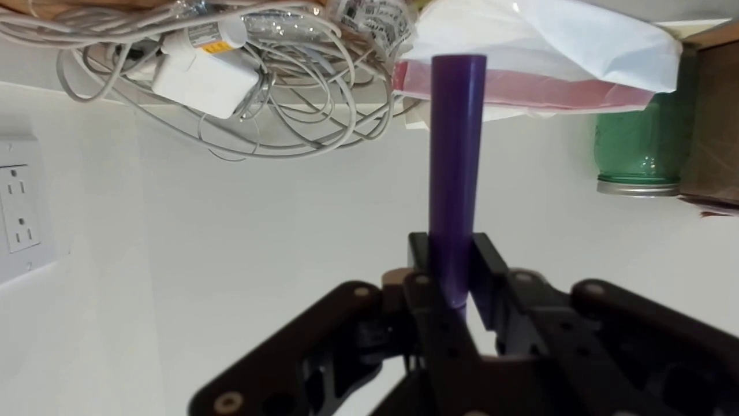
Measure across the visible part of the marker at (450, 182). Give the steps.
Real size ≈ 1.6 cm
Edge pixels: (430, 181), (477, 184)
Size in pixels = √((477 - 430)² + (184 - 181)²) = 47 px
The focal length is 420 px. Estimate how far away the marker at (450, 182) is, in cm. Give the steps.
Depth = focal length × real size / size in pixels = 420 × 1.6 / 47 = 14.3 cm
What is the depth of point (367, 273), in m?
0.570
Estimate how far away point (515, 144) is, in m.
0.541
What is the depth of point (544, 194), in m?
0.552
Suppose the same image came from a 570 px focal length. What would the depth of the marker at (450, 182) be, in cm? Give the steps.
Depth = focal length × real size / size in pixels = 570 × 1.6 / 47 = 19.4 cm
